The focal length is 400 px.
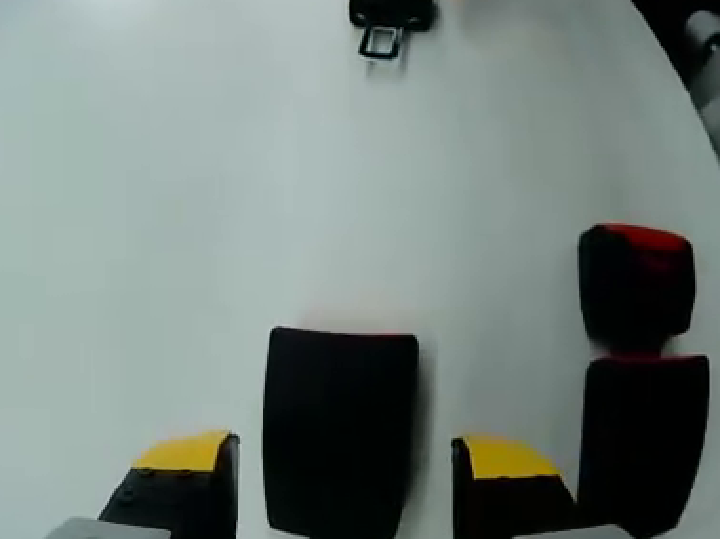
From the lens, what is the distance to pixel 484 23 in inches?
8.22

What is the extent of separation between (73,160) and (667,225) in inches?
13.36

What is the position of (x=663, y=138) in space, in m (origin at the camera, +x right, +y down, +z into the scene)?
(0.179, -0.072, 0.177)

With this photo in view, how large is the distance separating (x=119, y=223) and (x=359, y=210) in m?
0.12

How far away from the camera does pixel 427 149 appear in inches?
7.12

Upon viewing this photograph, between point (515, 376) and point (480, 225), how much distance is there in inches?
2.55

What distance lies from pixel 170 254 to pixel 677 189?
0.865 feet

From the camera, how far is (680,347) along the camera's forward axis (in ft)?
0.47

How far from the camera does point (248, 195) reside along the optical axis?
17.9 cm

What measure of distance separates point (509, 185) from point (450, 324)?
0.07 meters

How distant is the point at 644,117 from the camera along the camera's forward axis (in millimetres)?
182

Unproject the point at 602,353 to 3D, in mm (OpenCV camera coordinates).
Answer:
(103, 37, 147)

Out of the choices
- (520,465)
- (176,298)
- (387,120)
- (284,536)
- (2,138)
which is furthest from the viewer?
(2,138)

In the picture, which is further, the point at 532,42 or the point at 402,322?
the point at 532,42

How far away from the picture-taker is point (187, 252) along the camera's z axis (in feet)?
0.56

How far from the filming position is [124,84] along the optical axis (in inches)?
8.40

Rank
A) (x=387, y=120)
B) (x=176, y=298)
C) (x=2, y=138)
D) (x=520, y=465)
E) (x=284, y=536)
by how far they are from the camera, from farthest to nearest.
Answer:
(x=2, y=138)
(x=387, y=120)
(x=176, y=298)
(x=284, y=536)
(x=520, y=465)

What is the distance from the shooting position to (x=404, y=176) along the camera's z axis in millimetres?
177

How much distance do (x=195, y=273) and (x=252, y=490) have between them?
0.316 feet

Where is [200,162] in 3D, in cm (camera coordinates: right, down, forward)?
(-8.0, -5.3, 18.7)

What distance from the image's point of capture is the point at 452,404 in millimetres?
146

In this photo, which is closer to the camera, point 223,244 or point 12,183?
point 223,244

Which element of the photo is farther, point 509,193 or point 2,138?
point 2,138
